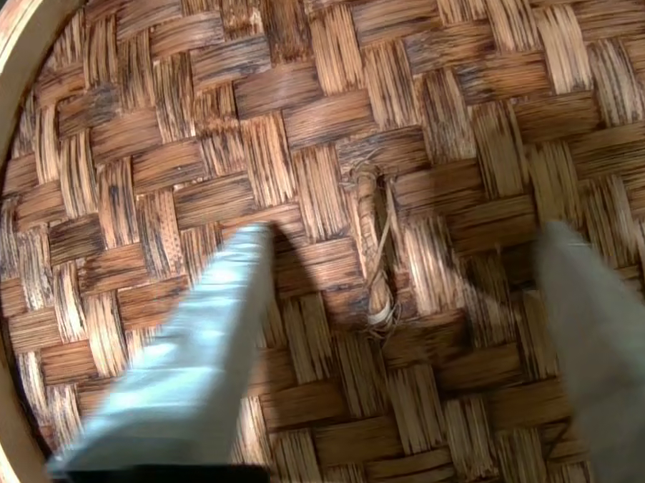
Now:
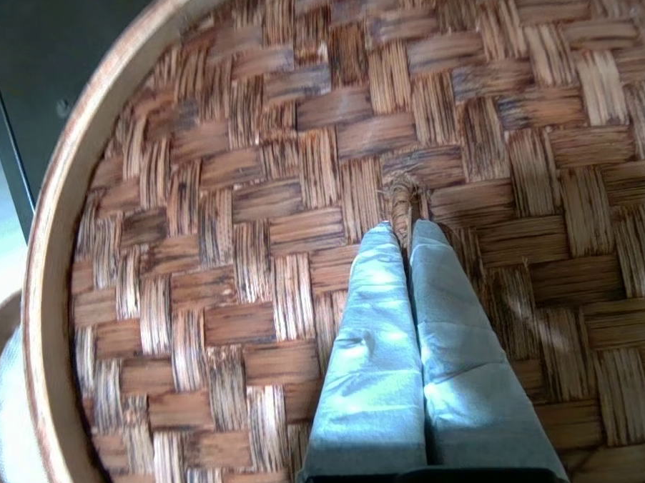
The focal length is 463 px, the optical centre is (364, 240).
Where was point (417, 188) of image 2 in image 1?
[382, 177]
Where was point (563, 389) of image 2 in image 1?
[540, 369]
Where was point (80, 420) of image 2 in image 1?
[39, 448]
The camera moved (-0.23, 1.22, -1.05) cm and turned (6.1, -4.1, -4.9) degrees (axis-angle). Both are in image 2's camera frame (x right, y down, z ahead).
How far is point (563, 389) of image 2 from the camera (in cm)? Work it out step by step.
Same point in image 1: (540, 369)
Lens distortion: small
With the camera's turn undone = (540, 369) rotated by (-6.1, 4.1, 4.9) degrees = (572, 446)
Shift in y = 446 - 389 = 57 px
Pixels from centre = 446 - 240 = 206 px
Depth = (focal length · move down - pixels from centre · move ahead) / shift = (463 · 1.22 - 206 · (-1.05)) / 57 = (564.86 - (-216.3)) / 57 = 781.16 / 57 = 13.7 cm
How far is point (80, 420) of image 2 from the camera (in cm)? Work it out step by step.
Same point in image 1: (39, 448)
Lens distortion: small
With the camera's turn undone = (39, 448) rotated by (-6.1, 4.1, 4.9) degrees = (53, 470)
Shift in y = 470 - 420 = 50 px
Pixels from centre = 470 - 240 = 230 px
Depth = (focal length · move down - pixels from centre · move ahead) / shift = (463 · 1.22 - 230 · (-1.05)) / 50 = (564.86 - (-241.5)) / 50 = 806.36 / 50 = 16.1 cm
